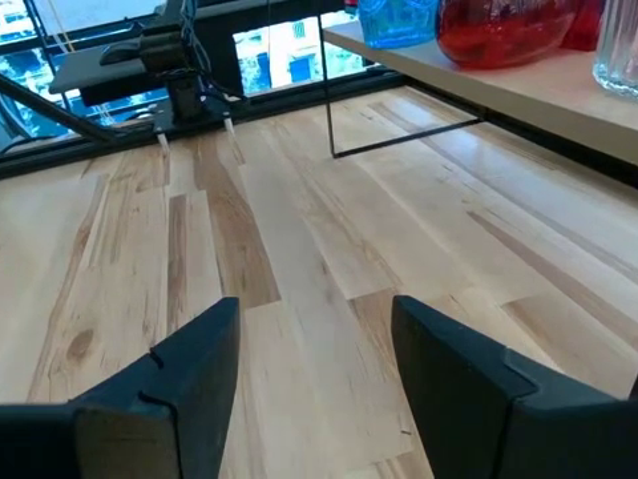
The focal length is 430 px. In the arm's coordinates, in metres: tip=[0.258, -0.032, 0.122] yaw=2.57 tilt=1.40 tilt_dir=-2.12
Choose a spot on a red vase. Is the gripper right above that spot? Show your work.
Red vase: pixel (496, 33)
Where the gripper would land: below the image
Error right in the image ≈ 0.105 m
Error up in the image ≈ 0.152 m
Image right, in the arm's axes = (cos(yaw), sin(yaw)) = (cos(2.57), sin(2.57)) = (-0.841, 0.541)
Image up, in the arm's axes = (-sin(yaw), cos(yaw)) = (-0.541, -0.841)
Move = error right × image right + error up × image up = 0.105 × (-0.841, 0.541) + 0.152 × (-0.541, -0.841) = (-0.171, -0.071) m
New position = tip + move = (0.258, -0.032) + (-0.171, -0.071) = (0.087, -0.103) m
Distance to move = √((-0.171)² + (-0.071)²) = 0.185 m
Lined up (within 0.02 m)? 0.185 ≥ 0.02, so no
